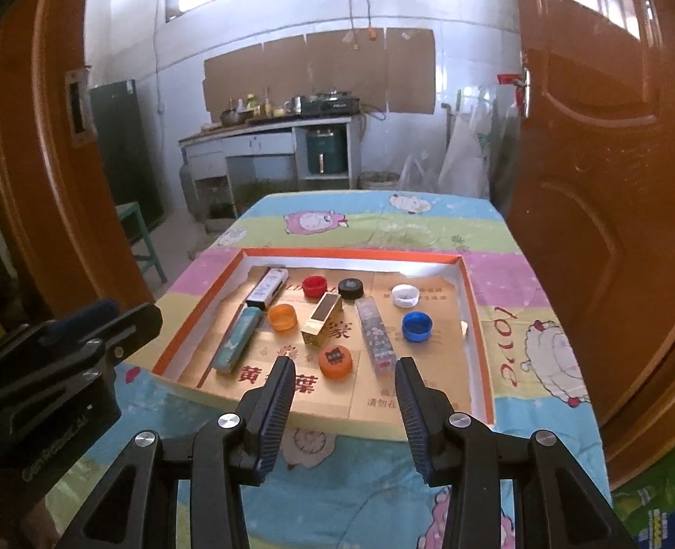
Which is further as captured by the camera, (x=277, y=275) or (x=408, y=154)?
(x=408, y=154)

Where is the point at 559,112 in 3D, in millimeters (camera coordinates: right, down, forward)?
(593, -451, 532)

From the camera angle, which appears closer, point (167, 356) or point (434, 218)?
point (167, 356)

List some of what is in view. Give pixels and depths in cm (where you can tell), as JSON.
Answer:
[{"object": "clear patterned box", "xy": [375, 338]}, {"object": "gold rectangular box", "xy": [321, 320], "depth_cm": 28.4}, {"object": "shallow orange-rimmed cardboard tray", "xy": [476, 324], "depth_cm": 25.6}, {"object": "long teal patterned box", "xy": [237, 339], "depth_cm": 28.2}]

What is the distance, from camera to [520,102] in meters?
0.739

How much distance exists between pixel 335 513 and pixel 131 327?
0.175 m

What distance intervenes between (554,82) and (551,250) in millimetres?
497

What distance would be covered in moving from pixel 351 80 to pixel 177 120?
159.6cm

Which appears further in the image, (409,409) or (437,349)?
(437,349)

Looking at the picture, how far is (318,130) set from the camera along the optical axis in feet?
5.434

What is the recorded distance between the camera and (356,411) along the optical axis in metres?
0.224

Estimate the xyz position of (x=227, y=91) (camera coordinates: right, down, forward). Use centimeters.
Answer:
(-89.6, -148.9, 192.1)

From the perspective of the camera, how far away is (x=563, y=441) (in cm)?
16.4

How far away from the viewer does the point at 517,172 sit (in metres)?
0.869

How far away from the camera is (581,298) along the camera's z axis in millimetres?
509

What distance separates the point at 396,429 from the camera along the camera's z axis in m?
0.184

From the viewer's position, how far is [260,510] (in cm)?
15.6

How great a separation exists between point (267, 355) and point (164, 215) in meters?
2.977
